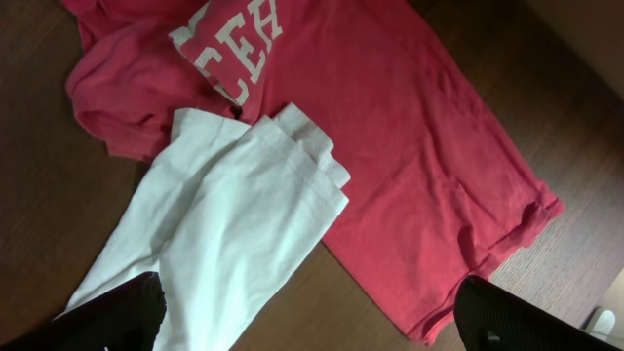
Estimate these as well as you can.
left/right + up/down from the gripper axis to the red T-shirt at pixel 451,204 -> right 16 cm, down 10 cm
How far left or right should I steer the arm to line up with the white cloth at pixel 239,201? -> left 7 cm
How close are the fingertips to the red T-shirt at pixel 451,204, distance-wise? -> 30 cm
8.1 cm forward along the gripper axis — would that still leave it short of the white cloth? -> yes
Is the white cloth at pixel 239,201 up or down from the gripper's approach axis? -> down
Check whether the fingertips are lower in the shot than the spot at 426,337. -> no
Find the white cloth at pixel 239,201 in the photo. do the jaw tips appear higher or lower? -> lower
